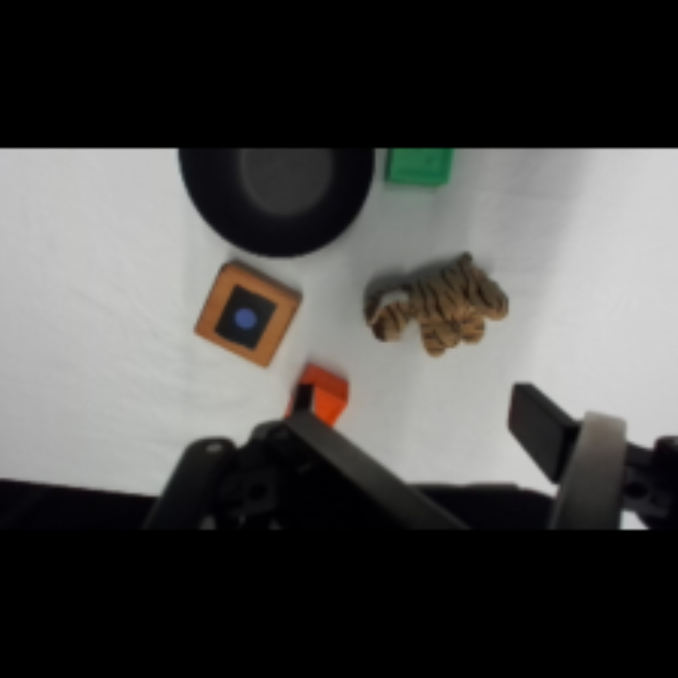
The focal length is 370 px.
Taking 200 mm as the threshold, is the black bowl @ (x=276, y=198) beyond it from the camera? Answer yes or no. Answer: yes
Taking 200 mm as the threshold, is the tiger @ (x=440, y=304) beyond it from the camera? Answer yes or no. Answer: yes
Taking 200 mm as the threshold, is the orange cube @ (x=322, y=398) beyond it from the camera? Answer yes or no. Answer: yes
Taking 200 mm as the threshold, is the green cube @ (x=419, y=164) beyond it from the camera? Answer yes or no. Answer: yes
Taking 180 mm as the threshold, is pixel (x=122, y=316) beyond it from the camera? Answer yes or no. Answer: yes
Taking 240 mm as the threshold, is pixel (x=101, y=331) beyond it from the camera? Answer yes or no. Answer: yes
